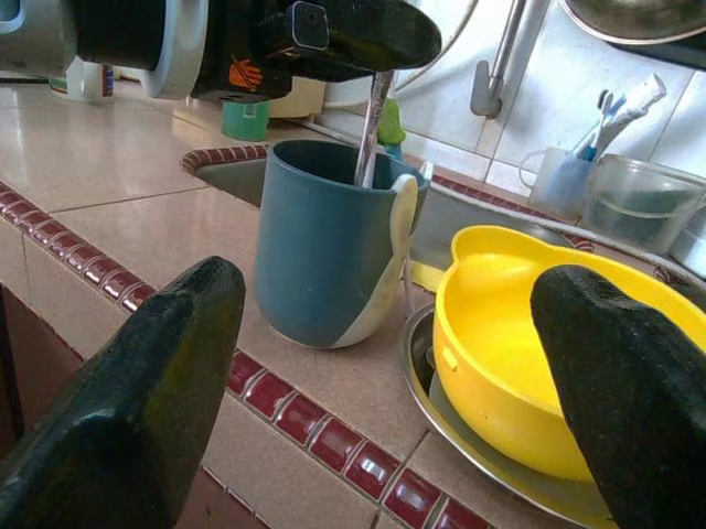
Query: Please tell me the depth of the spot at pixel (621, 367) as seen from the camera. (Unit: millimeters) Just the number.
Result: 68
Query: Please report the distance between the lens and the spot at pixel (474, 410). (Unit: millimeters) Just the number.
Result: 160
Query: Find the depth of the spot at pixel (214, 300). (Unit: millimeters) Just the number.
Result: 81
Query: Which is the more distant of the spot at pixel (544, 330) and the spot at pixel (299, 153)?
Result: spot at pixel (299, 153)
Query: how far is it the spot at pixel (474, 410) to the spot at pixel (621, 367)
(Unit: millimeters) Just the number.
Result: 100
